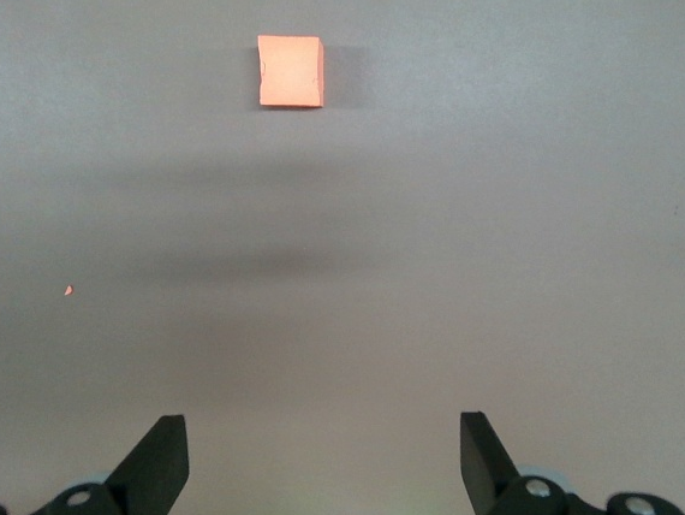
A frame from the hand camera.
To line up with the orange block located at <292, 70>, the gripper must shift left.
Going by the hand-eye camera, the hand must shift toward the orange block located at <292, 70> up.
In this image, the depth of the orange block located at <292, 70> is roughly 454 mm.
